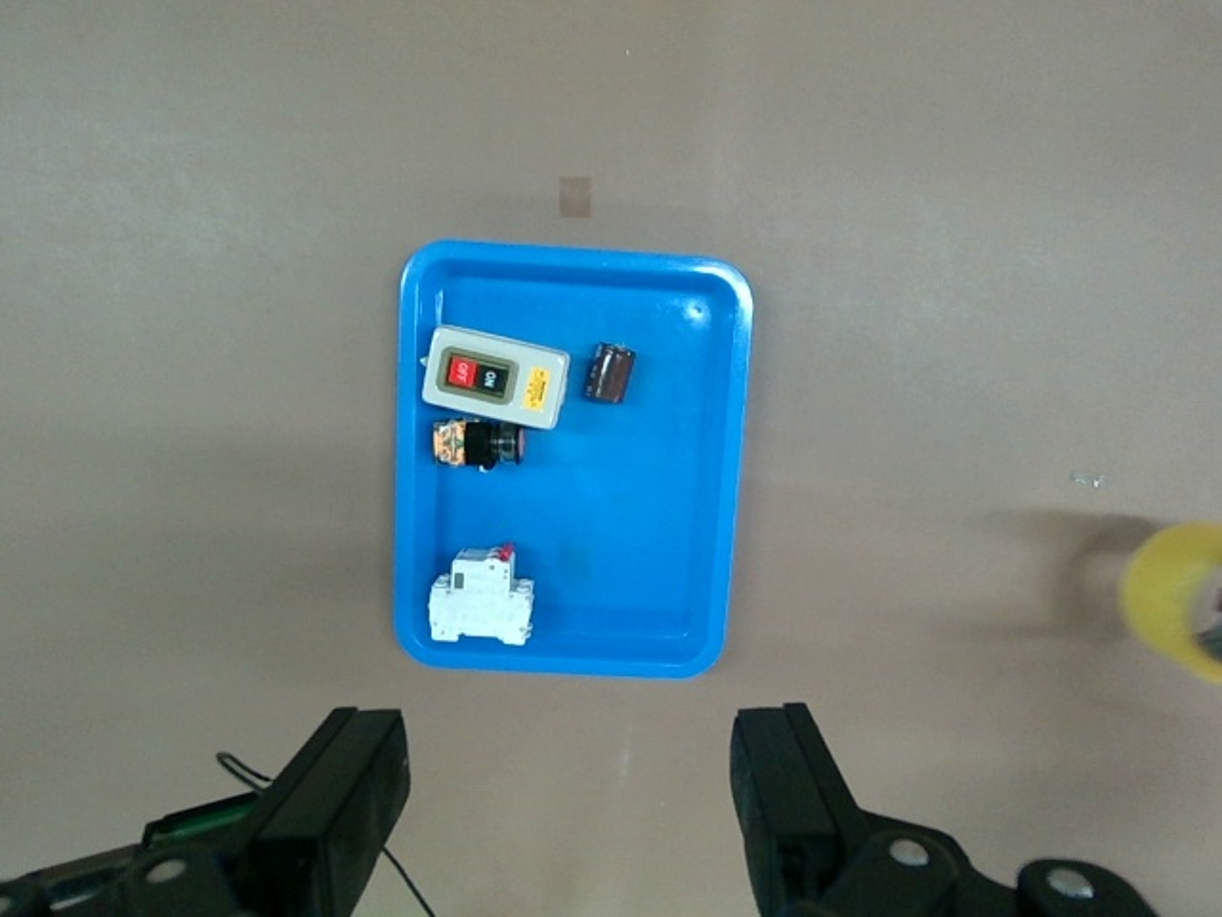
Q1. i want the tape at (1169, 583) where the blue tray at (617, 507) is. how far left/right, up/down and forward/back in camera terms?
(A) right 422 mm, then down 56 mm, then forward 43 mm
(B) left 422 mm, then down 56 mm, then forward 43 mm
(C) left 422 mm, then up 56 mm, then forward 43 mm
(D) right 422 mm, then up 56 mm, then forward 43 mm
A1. (C)

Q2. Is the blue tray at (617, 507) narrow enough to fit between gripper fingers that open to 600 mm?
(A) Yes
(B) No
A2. (A)

